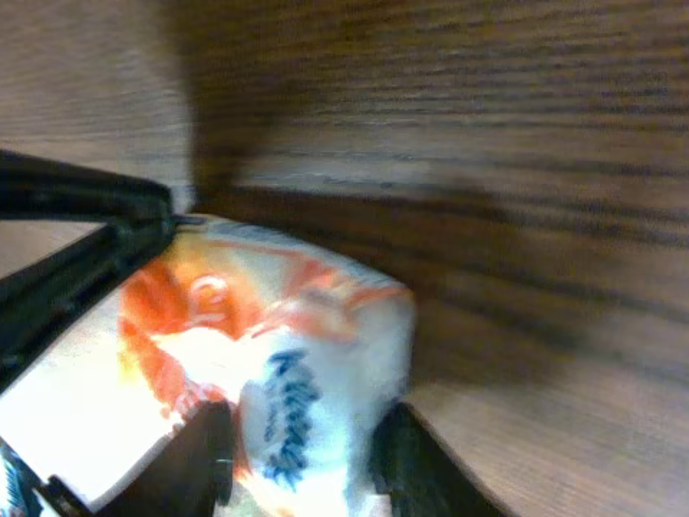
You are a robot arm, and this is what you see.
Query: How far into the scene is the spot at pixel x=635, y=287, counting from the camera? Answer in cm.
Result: The depth is 7 centimetres.
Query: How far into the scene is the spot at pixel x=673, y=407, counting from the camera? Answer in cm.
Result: The depth is 8 centimetres.
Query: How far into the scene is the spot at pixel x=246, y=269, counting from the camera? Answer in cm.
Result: The depth is 10 centimetres.
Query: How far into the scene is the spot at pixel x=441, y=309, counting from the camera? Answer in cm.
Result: The depth is 9 centimetres.
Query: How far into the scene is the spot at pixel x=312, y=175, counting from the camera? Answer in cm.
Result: The depth is 10 centimetres.
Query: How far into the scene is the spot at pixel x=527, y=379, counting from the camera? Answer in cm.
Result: The depth is 9 centimetres.
